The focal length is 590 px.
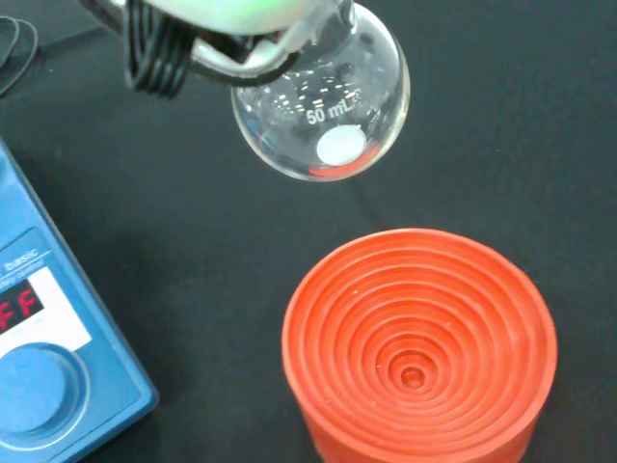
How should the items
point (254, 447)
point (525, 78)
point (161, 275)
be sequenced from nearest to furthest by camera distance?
point (254, 447)
point (161, 275)
point (525, 78)

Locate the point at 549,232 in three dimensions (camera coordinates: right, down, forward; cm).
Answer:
(12.0, 0.0, 29.9)

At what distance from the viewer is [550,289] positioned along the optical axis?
0.28 metres

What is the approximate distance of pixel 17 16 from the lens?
489 mm

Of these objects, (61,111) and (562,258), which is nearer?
(562,258)

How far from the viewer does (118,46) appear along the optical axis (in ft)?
1.47

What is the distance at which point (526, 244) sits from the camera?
296mm

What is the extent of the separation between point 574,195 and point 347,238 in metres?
0.12

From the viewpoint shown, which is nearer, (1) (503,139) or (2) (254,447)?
(2) (254,447)

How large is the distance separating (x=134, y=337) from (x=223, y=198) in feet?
0.30

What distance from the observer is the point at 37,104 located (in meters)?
0.41

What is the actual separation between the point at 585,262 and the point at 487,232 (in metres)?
0.05

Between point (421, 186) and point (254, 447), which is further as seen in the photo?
point (421, 186)

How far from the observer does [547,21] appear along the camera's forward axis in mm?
410

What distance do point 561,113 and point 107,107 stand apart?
0.29 meters

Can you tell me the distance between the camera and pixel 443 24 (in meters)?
0.42

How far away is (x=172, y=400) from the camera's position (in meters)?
0.26

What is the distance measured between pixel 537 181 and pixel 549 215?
0.94 inches

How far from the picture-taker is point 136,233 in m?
0.32

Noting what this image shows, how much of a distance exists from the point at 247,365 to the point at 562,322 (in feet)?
0.47

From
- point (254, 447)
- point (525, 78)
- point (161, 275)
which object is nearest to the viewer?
point (254, 447)

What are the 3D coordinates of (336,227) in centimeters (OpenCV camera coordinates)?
(1.4, -0.3, 31.4)

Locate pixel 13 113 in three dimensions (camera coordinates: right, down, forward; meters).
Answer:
(-0.203, -0.082, 0.407)
